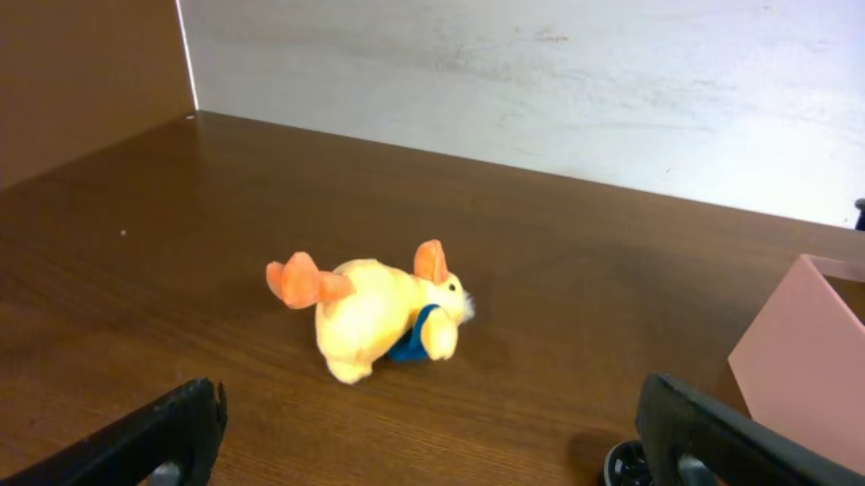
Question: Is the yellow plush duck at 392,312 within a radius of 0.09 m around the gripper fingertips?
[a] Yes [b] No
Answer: b

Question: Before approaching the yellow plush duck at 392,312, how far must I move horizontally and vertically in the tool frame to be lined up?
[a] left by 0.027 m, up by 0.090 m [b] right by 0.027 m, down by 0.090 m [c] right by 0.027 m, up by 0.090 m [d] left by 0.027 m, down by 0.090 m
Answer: d

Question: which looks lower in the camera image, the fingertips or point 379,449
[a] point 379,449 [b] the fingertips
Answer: a

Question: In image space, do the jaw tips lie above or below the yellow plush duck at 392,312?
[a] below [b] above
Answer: a

